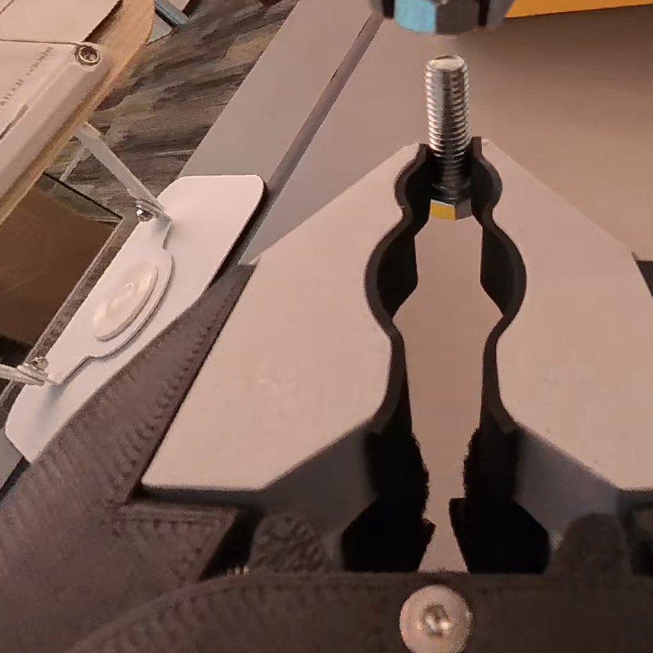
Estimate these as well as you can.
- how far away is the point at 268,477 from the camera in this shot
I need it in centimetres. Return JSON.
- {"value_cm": 7.3}
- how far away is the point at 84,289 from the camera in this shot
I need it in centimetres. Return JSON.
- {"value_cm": 271.1}
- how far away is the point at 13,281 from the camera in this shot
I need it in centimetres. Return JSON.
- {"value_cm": 262.8}
